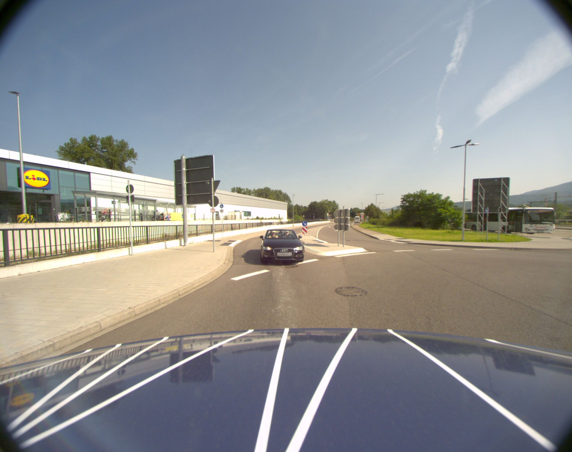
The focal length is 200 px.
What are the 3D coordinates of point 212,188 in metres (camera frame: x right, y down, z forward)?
(-3.72, -1.98, 10.01)

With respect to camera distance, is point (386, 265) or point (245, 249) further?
point (245, 249)

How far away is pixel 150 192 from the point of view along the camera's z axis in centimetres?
3114

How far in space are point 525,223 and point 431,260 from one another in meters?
22.8

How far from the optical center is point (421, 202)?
3440 centimetres

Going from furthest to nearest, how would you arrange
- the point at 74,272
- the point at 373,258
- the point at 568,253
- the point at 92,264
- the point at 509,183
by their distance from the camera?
1. the point at 509,183
2. the point at 568,253
3. the point at 373,258
4. the point at 92,264
5. the point at 74,272

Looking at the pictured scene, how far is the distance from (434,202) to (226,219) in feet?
136

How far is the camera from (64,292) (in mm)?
4731

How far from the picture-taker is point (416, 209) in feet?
118

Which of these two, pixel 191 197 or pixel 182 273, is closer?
pixel 182 273

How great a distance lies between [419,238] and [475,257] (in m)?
10.4

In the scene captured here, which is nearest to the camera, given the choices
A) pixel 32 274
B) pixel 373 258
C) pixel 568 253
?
pixel 32 274

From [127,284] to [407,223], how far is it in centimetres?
4358

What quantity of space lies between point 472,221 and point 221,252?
37379 millimetres

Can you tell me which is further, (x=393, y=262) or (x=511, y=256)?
(x=511, y=256)

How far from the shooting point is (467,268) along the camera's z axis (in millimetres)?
7764

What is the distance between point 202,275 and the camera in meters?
6.36

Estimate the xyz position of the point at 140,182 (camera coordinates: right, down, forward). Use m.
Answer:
(-21.72, -6.78, 29.78)

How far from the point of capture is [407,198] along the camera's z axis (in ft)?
123

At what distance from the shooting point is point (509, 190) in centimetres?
2056

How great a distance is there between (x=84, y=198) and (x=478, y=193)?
37401 mm

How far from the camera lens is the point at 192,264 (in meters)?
8.02

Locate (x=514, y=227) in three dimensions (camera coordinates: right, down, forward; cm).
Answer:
(2598, -10, 2298)
